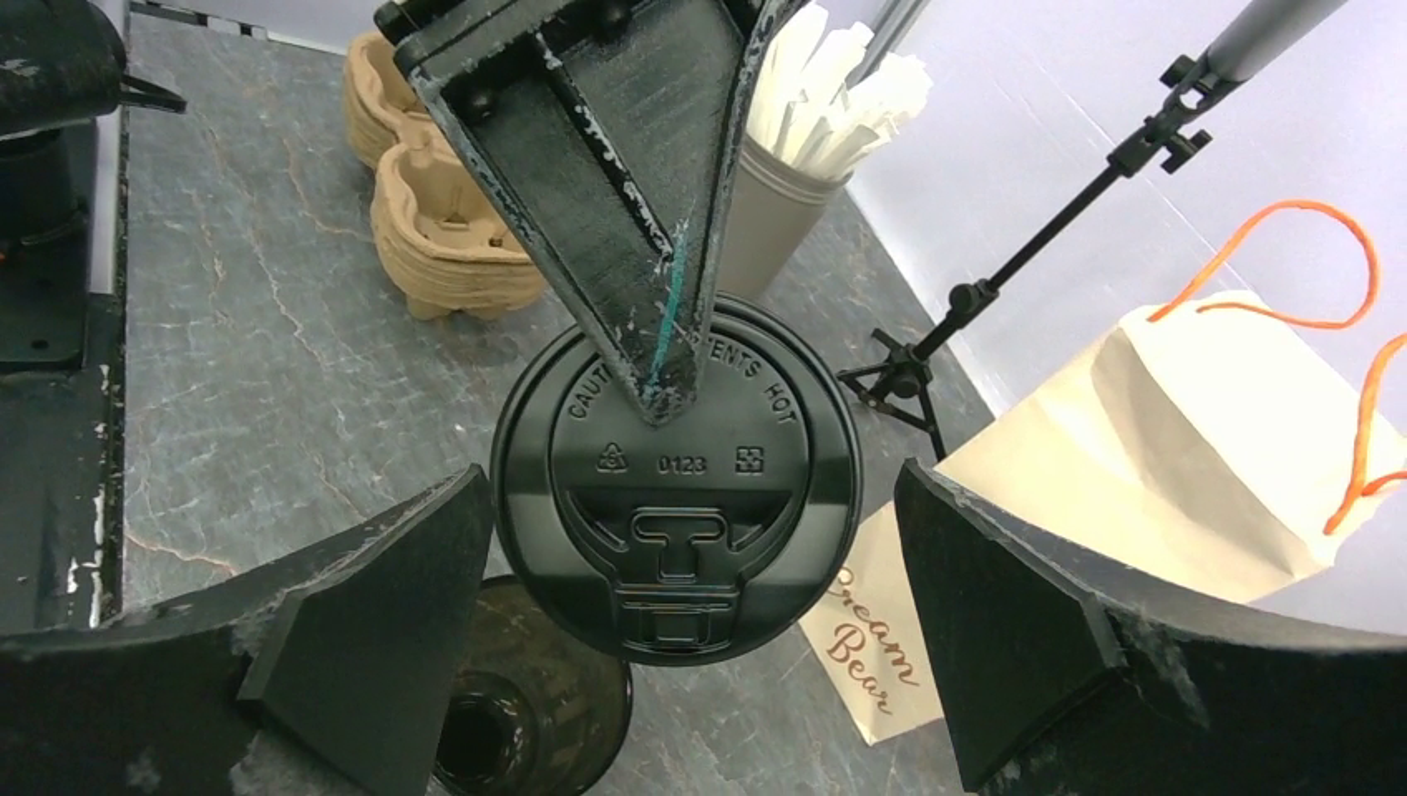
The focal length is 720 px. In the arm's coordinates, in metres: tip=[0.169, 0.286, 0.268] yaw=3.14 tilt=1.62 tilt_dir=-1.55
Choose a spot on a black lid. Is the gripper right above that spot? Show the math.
Black lid: pixel (676, 526)
Where the gripper would land: (664, 513)
Offset right in the picture ≈ 0.004 m
Offset up in the picture ≈ -0.001 m
Picture right, in the arm's axes = (cos(yaw), sin(yaw)) = (cos(3.14), sin(3.14)) = (-1.000, 0.002)
Picture up, in the arm's axes = (-sin(yaw), cos(yaw)) = (-0.002, -1.000)
Move = offset right × picture right + offset up × picture up = 0.004 × (-1.000, 0.002) + (-0.001) × (-0.002, -1.000) = (-0.004, 0.001) m
Goal = tip + move = (0.169, 0.286) + (-0.004, 0.001) = (0.165, 0.287) m
Distance to move = √((-0.004)² + 0.001²) = 0.004 m
Lined up (within 0.02 m)? 0.004 < 0.02, so yes
